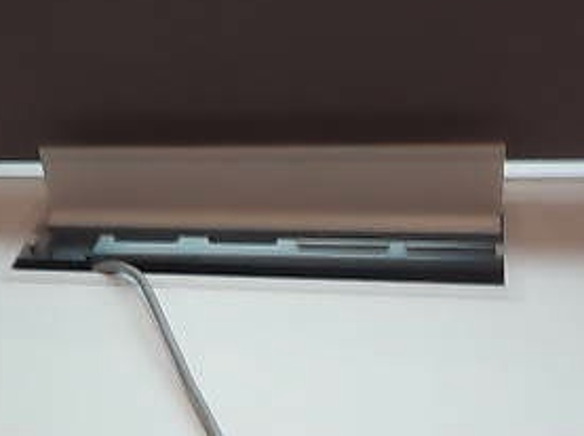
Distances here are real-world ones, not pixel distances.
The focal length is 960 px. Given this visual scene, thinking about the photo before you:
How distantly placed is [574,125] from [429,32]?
13.1 centimetres

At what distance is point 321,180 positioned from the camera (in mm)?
767

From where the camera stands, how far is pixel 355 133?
2.547 feet

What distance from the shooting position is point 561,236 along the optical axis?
72.9 cm

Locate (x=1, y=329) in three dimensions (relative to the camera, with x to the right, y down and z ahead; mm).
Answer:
(-211, 81, 677)

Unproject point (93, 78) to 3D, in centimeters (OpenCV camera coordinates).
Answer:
(-16.1, -11.3, 78.0)

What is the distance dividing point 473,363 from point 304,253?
6.70 inches

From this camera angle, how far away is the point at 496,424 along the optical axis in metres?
0.570

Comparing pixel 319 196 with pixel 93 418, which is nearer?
pixel 93 418

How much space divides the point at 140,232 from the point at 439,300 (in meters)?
0.252

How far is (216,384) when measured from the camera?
614 millimetres

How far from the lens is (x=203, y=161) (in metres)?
0.775

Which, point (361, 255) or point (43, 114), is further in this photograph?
point (43, 114)

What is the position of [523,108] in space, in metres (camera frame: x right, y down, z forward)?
(0.169, -0.079, 0.745)

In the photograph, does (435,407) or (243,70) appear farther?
(243,70)

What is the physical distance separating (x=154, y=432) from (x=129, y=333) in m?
0.105

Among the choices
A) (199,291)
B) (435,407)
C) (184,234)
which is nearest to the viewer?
(435,407)

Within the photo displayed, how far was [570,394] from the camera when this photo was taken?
58.8cm

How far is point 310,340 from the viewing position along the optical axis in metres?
0.646

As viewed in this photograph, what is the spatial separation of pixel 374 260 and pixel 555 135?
16.7 centimetres

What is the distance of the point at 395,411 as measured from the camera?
584mm

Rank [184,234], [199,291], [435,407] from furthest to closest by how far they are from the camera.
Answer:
[184,234] → [199,291] → [435,407]

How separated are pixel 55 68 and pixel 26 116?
0.192ft
